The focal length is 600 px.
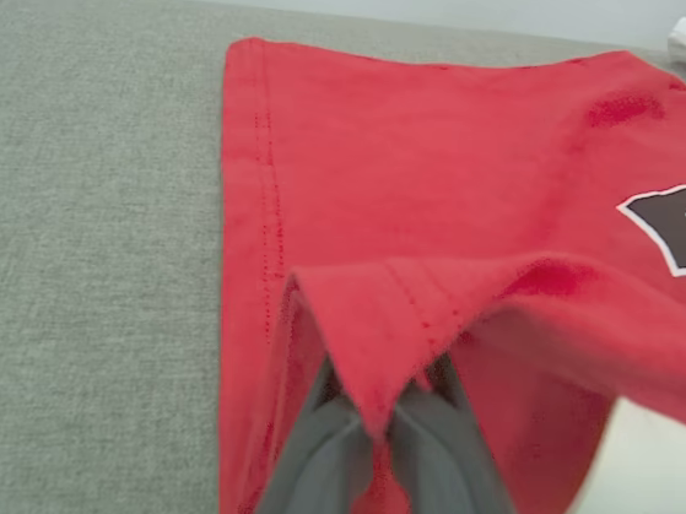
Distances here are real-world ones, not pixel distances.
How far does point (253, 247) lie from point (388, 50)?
0.554 ft

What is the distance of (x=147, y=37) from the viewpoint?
28.4cm

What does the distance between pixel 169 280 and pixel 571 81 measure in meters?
0.203

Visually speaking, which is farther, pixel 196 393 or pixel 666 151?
pixel 666 151

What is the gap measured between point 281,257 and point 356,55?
0.133m

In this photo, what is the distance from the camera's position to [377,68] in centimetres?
27.0

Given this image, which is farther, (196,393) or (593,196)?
(593,196)

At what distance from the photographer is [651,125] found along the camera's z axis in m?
0.263

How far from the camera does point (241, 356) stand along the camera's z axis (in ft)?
0.510

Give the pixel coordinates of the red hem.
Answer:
(384,324)

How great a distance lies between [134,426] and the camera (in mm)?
144

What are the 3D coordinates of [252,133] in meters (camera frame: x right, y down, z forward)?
(-0.034, -0.046, 0.223)

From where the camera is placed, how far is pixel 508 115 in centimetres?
25.2

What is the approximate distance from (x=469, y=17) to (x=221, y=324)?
1.435 feet

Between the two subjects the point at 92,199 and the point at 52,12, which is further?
the point at 52,12

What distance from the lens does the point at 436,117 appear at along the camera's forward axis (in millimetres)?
247

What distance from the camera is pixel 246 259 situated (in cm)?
17.8

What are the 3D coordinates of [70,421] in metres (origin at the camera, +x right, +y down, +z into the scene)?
(-0.065, 0.039, 0.144)
